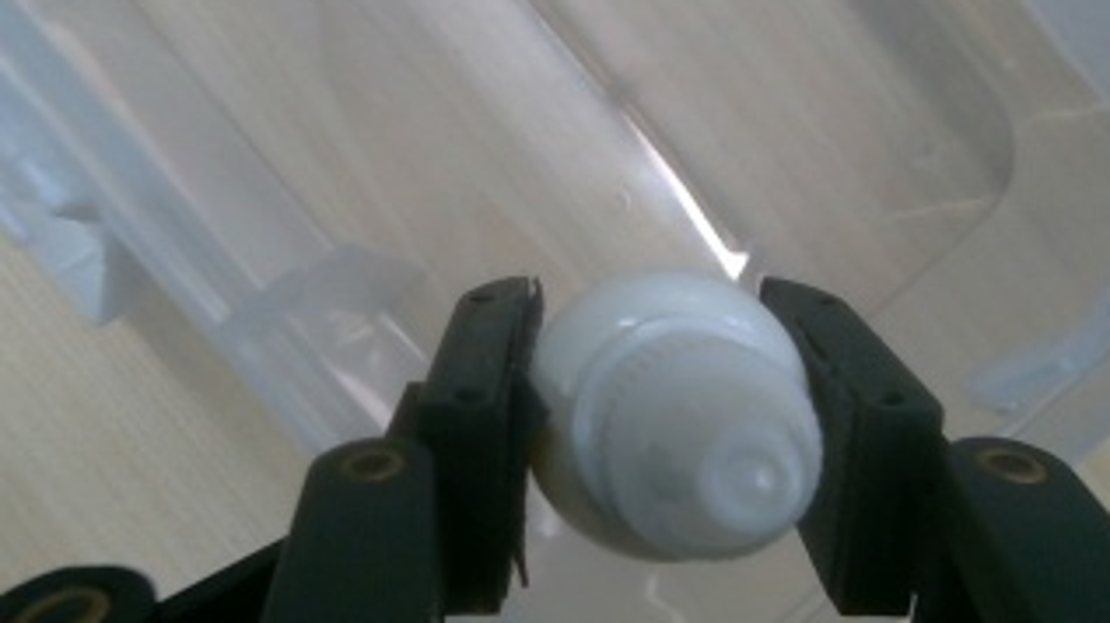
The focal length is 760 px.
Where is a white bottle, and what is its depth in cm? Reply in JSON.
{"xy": [674, 411], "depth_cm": 7.4}
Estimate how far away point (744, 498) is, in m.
0.071
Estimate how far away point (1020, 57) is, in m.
0.226
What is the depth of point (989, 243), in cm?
22.6
